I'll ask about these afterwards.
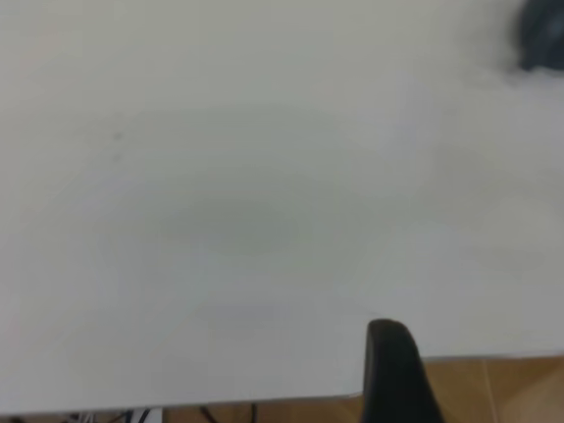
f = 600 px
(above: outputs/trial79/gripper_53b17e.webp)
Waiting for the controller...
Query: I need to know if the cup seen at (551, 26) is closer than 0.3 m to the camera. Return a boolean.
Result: False
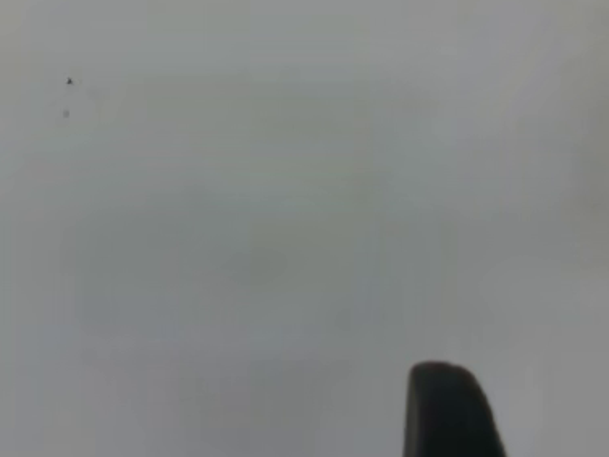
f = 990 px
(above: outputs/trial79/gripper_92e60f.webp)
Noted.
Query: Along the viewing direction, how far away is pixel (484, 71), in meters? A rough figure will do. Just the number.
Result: 0.57
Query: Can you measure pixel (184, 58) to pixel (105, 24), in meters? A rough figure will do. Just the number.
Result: 0.05
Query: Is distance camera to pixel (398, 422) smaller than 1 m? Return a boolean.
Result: True
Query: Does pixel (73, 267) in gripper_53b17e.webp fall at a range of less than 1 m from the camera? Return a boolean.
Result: True
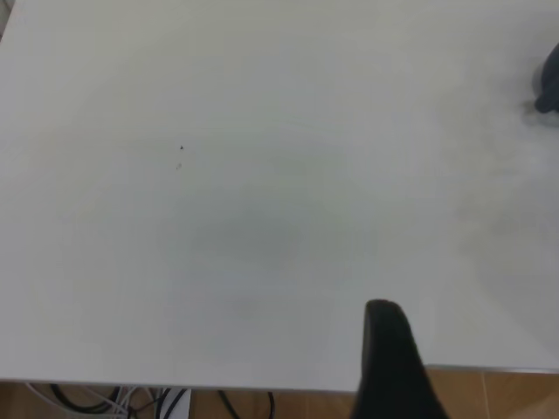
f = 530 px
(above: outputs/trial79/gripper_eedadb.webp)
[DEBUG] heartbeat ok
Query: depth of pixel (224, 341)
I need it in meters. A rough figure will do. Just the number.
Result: 0.48
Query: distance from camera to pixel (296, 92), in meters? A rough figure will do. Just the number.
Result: 0.60
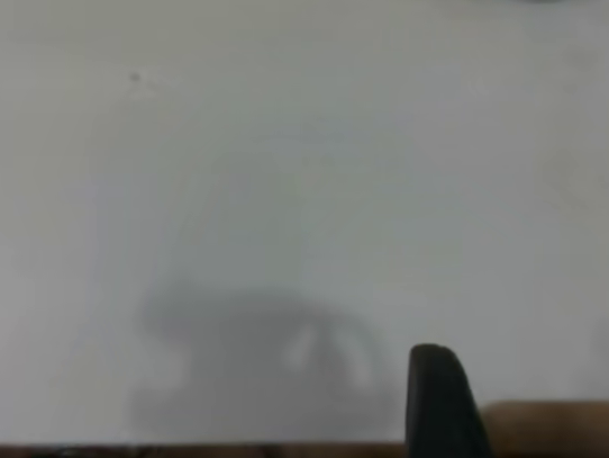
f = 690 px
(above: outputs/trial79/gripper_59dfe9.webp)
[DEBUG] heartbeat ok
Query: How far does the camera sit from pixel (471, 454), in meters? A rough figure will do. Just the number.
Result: 0.09
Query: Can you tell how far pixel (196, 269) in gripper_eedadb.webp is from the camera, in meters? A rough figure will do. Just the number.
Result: 0.51
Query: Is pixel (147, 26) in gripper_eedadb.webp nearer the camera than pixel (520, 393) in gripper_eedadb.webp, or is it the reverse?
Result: pixel (147, 26) in gripper_eedadb.webp
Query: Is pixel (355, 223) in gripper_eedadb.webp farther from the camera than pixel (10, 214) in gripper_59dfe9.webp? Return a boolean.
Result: True
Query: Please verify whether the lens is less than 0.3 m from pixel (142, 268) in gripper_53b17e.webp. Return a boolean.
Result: False
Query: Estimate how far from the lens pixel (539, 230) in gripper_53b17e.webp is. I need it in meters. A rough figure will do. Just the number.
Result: 0.52
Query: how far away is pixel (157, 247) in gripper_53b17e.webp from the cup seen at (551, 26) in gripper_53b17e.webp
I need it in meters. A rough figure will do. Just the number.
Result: 0.40
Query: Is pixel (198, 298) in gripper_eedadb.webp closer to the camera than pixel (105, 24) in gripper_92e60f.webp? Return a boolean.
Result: True
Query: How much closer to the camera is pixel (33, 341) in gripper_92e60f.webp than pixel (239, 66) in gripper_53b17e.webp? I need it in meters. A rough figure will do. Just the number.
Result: 0.09
